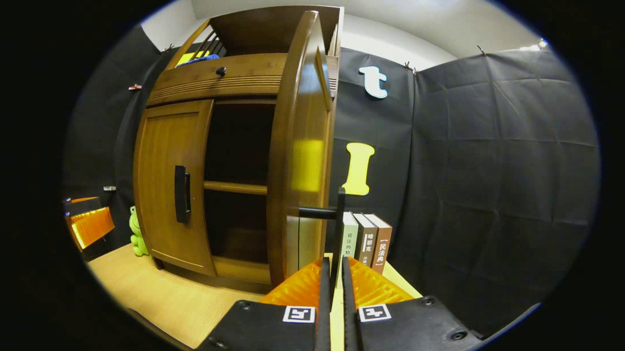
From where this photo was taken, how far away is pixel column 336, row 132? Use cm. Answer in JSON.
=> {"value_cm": 101.0}
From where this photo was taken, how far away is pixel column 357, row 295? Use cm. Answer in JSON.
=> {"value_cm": 7.8}
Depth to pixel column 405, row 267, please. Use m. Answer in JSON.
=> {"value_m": 0.946}
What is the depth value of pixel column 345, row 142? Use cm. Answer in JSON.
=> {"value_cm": 101.9}
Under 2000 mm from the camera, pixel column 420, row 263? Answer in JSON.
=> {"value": true}
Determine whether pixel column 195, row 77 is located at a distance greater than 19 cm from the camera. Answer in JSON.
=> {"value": true}
